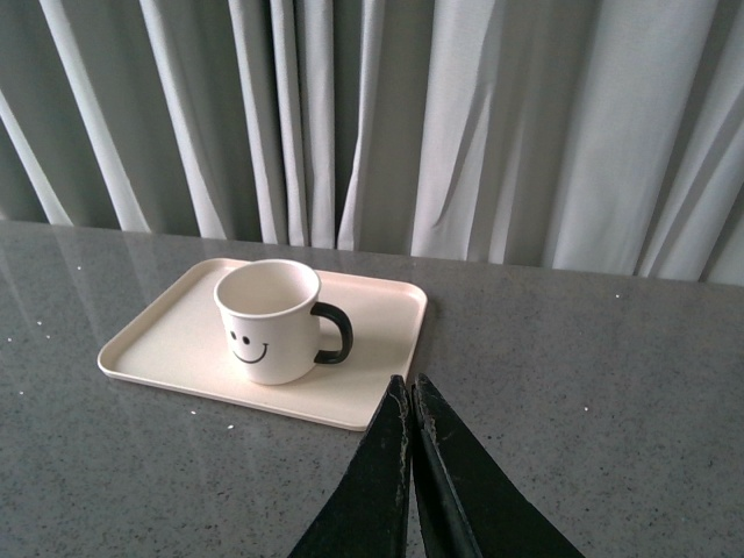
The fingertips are twenty-four centimetres off the work surface.
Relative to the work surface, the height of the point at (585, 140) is seventeen centimetres.
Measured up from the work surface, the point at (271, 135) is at sixteen centimetres.
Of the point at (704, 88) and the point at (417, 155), the point at (704, 88) is higher.
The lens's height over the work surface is thirty-one centimetres.
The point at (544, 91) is twenty-two centimetres above the work surface.
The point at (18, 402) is zero centimetres above the work surface.
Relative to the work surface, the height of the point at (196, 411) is zero centimetres.
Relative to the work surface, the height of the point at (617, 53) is twenty-six centimetres.
